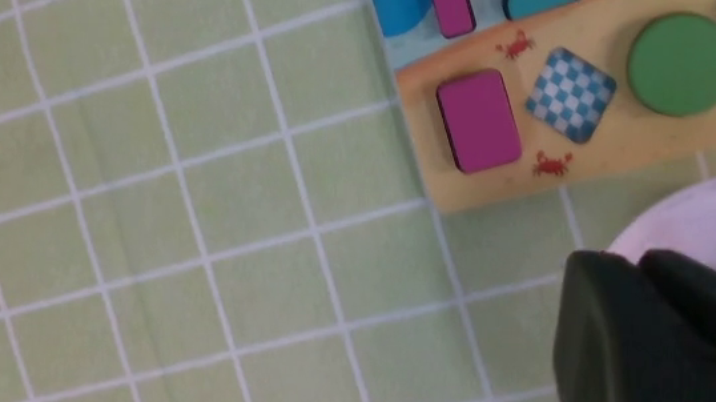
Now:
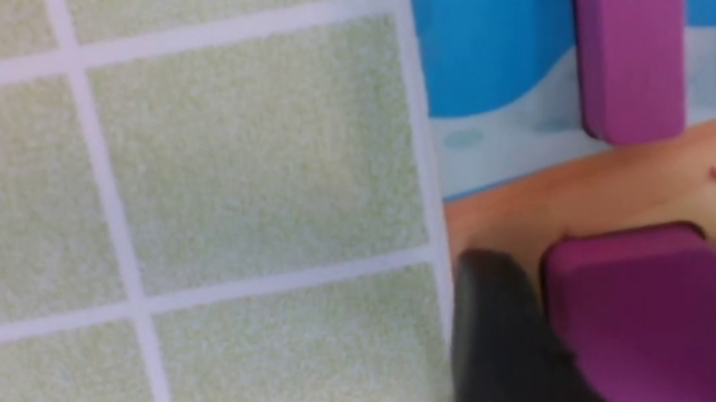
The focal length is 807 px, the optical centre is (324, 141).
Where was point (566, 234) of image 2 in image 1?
[443, 81]
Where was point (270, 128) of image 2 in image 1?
[329, 53]
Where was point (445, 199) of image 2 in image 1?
[394, 69]
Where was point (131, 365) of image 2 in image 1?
[283, 158]
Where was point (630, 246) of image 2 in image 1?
[463, 76]
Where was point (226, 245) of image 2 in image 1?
[316, 103]
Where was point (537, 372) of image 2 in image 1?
on the gripper
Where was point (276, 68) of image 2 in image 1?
[328, 29]
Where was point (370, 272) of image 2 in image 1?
[373, 109]
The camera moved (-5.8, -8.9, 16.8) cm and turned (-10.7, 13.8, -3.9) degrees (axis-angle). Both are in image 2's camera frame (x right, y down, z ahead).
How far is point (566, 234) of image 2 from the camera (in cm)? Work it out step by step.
Same point in image 1: (443, 81)
Lens distortion: small
Without the rotation = (443, 81) rotated by (10.7, -13.8, 3.9) degrees = (257, -72)
Shift in x = 257 − 566 = -309 px
Pixels from centre = 257 − 324 = -67 px
Depth = (focal length × move right − pixels from centre × move ahead) / shift = (807 × (-5.8) − (-67) × 16.8) / (-309) = (-4680.6 − (-1125.6)) / (-309) = -3555 / (-309) = 11.5 cm
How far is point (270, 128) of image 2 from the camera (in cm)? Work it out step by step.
Same point in image 1: (329, 53)
Lens distortion: small
Without the rotation = (329, 53) rotated by (10.7, -13.8, 3.9) degrees = (139, -116)
Shift in y = -116 − 128 = -244 px
Pixels from centre = -116 − 141 = -257 px
Depth = (focal length × move down − pixels from centre × move ahead) / shift = (807 × (-8.9) − (-257) × 16.8) / (-244) = (-7182.3 − (-4317.6)) / (-244) = -2864.7 / (-244) = 11.7 cm
